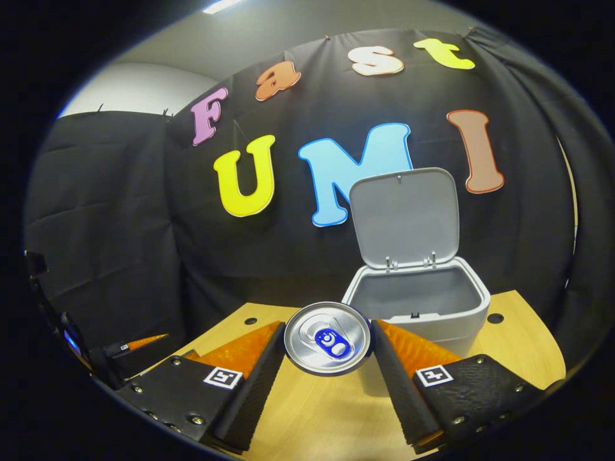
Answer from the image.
Tell me which of point x=213, y=239 and point x=426, y=200 sits nearer to the lens. Reply in plain English.
Depth-wise, of point x=213, y=239 and point x=426, y=200, the nearer is point x=426, y=200.
which one is more distant point x=461, y=167 or point x=289, y=280
Reply in plain English.
Of point x=461, y=167 and point x=289, y=280, the one farther from the camera is point x=289, y=280.
Camera distance of point x=360, y=224? Reply in plain English.
The camera is separated from point x=360, y=224 by 364 mm.
Between point x=354, y=121 and point x=242, y=285, which is further from where the shot was taken? Reply in plain English.
Depth comparison of point x=242, y=285 and point x=354, y=121: the farther is point x=242, y=285.
How far apart are point x=213, y=239 and point x=461, y=167 in real space, point to point? Reply in plain English.
The 3D distance between point x=213, y=239 and point x=461, y=167 comes to 965 mm.
